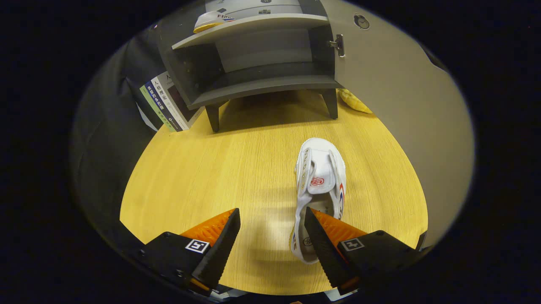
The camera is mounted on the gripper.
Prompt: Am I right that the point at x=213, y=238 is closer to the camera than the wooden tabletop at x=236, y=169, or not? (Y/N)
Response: Y

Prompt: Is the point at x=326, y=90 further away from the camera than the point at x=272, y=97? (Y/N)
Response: N

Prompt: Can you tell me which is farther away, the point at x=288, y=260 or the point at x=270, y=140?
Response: the point at x=270, y=140

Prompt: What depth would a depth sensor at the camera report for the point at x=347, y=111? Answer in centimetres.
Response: around 34.3 centimeters

